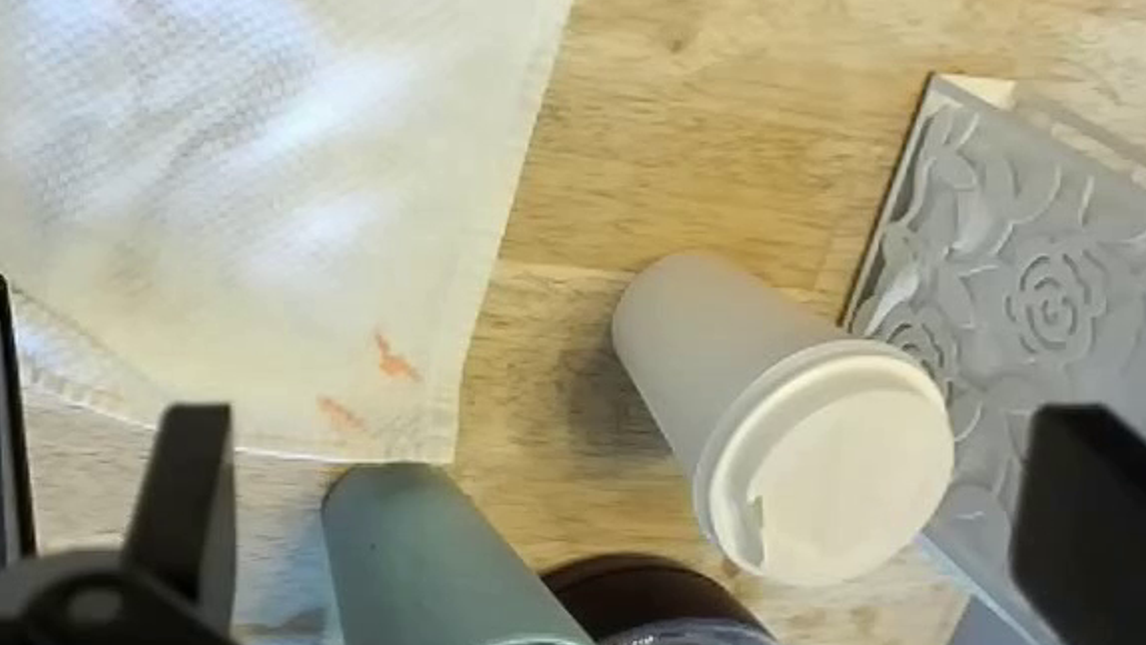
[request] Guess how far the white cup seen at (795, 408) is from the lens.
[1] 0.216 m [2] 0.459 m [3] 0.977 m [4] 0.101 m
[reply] 2
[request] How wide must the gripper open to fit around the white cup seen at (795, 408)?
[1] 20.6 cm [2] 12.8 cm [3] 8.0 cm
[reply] 3
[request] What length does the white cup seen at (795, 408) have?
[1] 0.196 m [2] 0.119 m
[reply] 2
